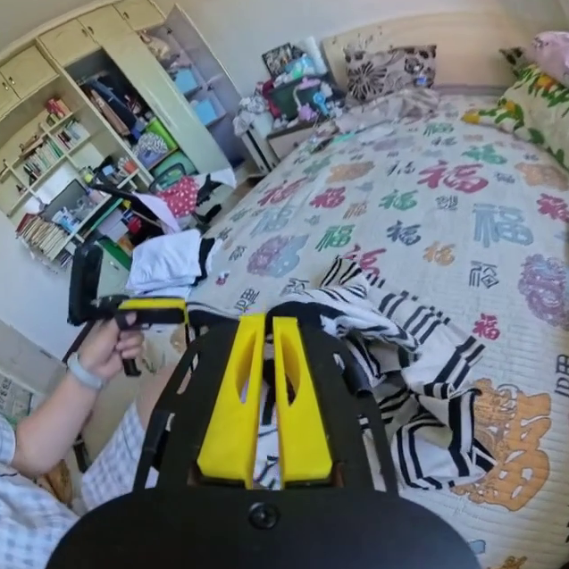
1. What depth would a depth sensor at the camera report for the spot at (169, 129) in cm?
231 cm
2. What depth would a depth sensor at the camera report for the spot at (75, 152) in cm?
204 cm
3. What depth would a depth sensor at the camera report for the spot at (137, 446) in cm?
31 cm
4. What depth would a depth sensor at the camera report for the spot at (66, 234) in cm?
186 cm
5. What depth would a depth sensor at the camera report for the spot at (456, 178) in cm?
64 cm
6. What depth would a depth sensor at the camera report for the spot at (455, 163) in cm?
70 cm
